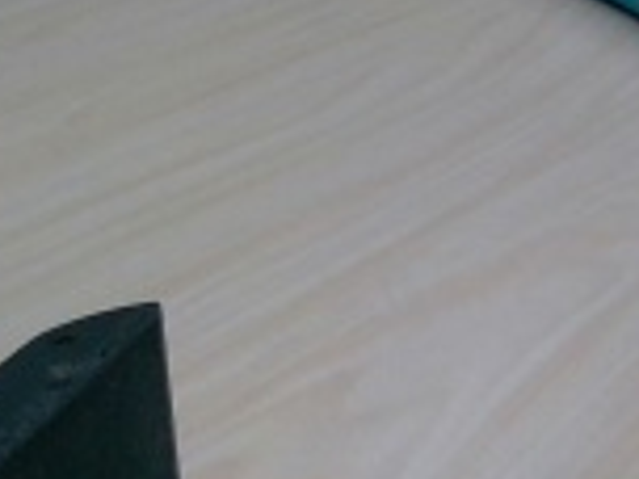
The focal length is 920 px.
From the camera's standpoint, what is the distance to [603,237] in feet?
0.91

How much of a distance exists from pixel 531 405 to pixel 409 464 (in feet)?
0.12

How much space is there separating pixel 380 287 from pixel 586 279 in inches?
2.40

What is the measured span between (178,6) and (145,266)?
17.9 cm

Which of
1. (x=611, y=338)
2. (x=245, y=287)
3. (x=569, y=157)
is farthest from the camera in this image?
(x=569, y=157)

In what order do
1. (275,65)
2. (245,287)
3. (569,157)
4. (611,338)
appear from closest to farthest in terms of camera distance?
1. (611,338)
2. (245,287)
3. (569,157)
4. (275,65)

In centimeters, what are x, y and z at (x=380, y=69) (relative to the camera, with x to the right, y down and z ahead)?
(2.6, -6.8, 37.0)

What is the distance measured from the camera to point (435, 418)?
22.6 centimetres

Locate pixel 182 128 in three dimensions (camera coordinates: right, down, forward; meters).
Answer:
(-0.046, -0.039, 0.341)

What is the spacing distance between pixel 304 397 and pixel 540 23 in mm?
237

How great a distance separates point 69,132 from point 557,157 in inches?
6.73

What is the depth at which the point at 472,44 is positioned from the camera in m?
0.39

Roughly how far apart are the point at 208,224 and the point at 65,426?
8.60 inches

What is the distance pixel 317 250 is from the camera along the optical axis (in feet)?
0.93

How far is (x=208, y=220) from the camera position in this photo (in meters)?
0.30

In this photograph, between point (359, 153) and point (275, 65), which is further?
point (275, 65)

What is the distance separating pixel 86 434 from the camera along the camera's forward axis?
0.08m

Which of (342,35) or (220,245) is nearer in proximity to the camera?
(220,245)

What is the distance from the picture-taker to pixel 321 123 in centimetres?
33.9

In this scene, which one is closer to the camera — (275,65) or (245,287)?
(245,287)

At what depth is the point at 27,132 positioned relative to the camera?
0.34 m

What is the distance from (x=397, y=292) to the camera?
0.866 ft

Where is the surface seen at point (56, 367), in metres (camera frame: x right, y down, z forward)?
(-0.022, 0.011, 0.083)
